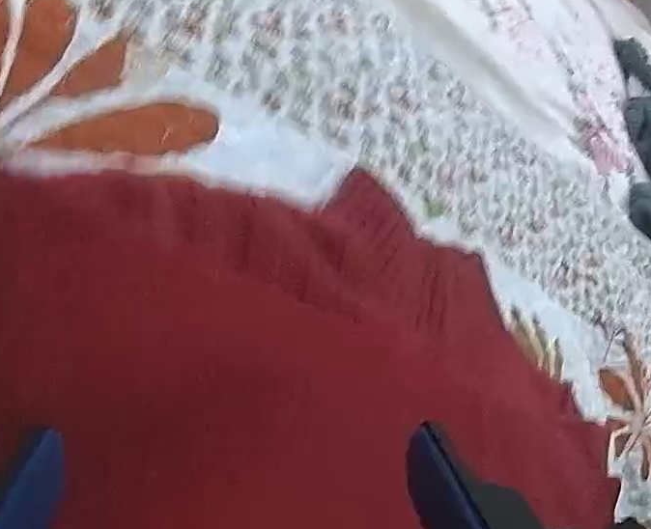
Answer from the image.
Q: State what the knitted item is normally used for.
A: Wearing to keep warm
Q: What distance is there between the spot at 268,441 and the red knit garment located at 235,384?
A: 2.4 centimetres
Q: Range to the red knit garment located at 235,384?
A: 20.2 centimetres
Q: Work out which of the spot at 0,224 and the spot at 452,292 is closer to the camera.
A: the spot at 0,224
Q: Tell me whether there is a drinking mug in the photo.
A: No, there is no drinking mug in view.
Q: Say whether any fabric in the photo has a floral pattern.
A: Yes, some fabric is floral.
